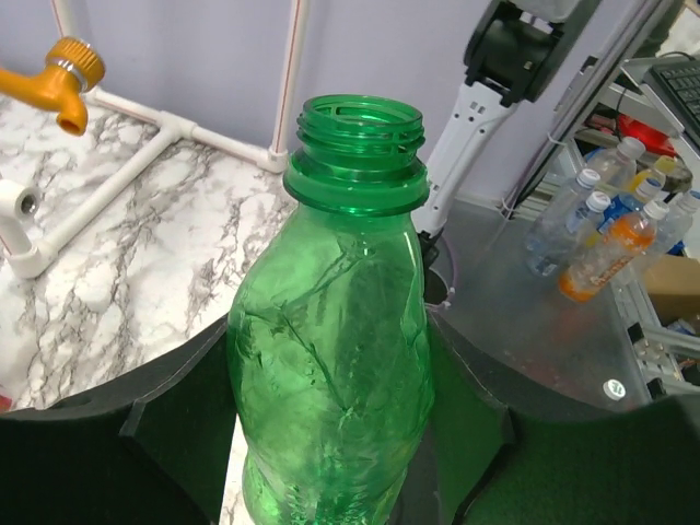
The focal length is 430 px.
Question: Is the point at (336, 283) nearer the camera than the point at (66, 385) is? (yes/no)
Answer: Yes

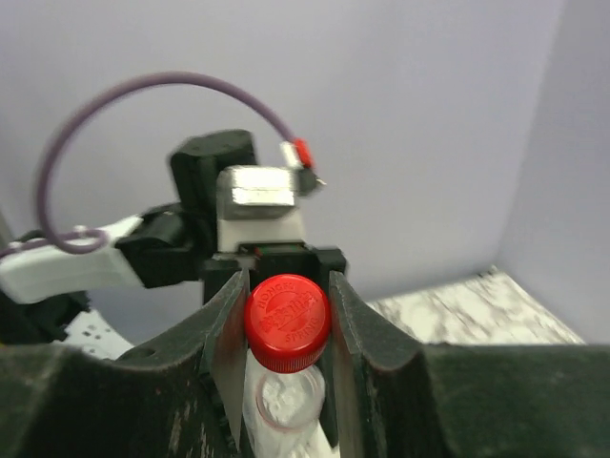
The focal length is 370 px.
Question: Is the point at (293, 432) nearer the camera than the point at (100, 65) is? (yes/no)
Answer: Yes

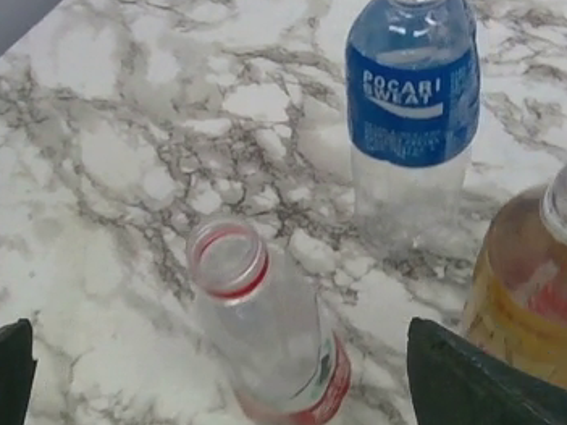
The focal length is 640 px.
Question: Is the point at (351, 388) nearer the camera than the point at (138, 70) is? (yes/no)
Answer: Yes

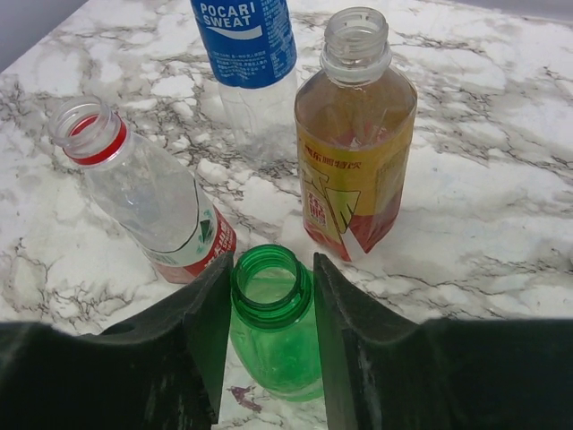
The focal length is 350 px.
Question: Is the point at (544, 46) nearer the camera than the point at (207, 379) is? (yes/no)
Answer: No

